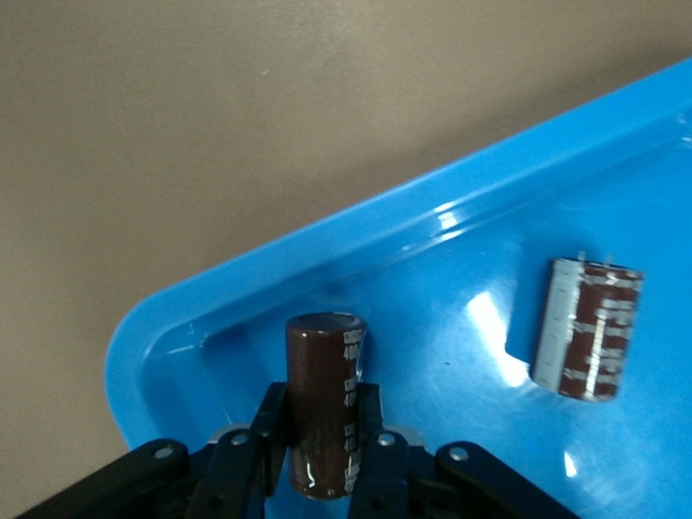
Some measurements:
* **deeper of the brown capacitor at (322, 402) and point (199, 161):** Point (199, 161)
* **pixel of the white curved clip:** Not in view
